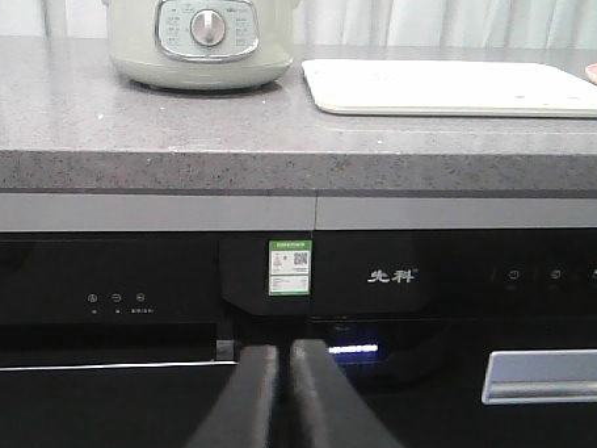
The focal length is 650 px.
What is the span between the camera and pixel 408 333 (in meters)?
0.732

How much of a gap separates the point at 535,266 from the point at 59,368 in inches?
20.40

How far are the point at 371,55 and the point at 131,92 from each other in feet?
1.548

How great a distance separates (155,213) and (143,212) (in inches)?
0.45

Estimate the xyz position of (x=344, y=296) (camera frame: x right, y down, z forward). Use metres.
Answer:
(0.050, 0.078, 0.705)

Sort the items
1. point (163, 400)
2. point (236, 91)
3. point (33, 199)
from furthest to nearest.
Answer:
1. point (236, 91)
2. point (163, 400)
3. point (33, 199)

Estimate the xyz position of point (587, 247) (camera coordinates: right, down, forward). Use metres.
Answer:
(0.309, 0.025, 0.710)

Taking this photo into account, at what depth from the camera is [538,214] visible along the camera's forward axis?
2.247 ft

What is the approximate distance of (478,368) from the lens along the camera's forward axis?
76.2cm

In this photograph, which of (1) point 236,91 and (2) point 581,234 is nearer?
(2) point 581,234

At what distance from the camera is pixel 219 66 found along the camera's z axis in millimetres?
767

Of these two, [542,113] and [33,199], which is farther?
[542,113]

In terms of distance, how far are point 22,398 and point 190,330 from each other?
19.6 centimetres

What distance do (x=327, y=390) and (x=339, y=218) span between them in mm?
571

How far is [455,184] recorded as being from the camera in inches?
25.56

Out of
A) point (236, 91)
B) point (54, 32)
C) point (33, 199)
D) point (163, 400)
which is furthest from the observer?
point (54, 32)

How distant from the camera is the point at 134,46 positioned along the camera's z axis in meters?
0.774

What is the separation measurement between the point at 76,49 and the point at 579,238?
801mm

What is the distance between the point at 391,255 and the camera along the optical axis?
69.0cm

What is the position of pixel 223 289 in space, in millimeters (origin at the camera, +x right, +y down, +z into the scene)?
(-79, 70, 685)

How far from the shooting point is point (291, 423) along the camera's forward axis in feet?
0.366

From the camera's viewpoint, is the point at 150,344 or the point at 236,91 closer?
the point at 150,344

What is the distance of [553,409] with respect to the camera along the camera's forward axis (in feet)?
2.619
